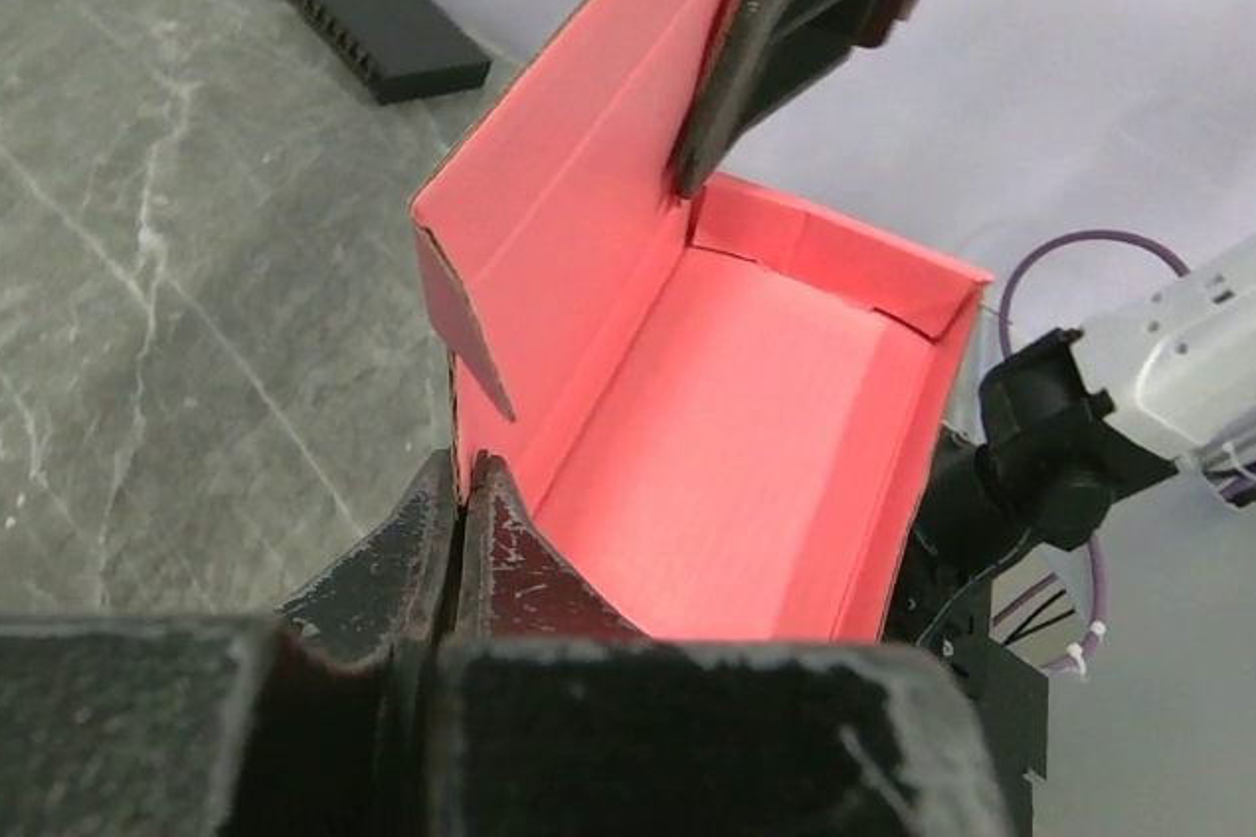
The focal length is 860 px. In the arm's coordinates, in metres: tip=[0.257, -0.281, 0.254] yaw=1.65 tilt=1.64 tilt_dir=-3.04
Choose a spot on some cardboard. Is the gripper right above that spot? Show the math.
Cardboard: at (705, 343)
Where the gripper would land: (473, 467)
Error right in the image ≈ 0.069 m
Error up in the image ≈ 0.072 m
Image right, in the arm's axes = (cos(yaw), sin(yaw)) = (cos(1.65), sin(1.65)) = (-0.079, 0.997)
Image up, in the arm's axes = (-sin(yaw), cos(yaw)) = (-0.997, -0.079)
Move = error right × image right + error up × image up = 0.069 × (-0.079, 0.997) + 0.072 × (-0.997, -0.079) = (-0.077, 0.063) m
New position = tip + move = (0.257, -0.281) + (-0.077, 0.063) = (0.180, -0.218) m
Distance to move = √((-0.077)² + 0.063²) = 0.099 m
Lined up (within 0.02 m)? 0.099 ≥ 0.02, so no
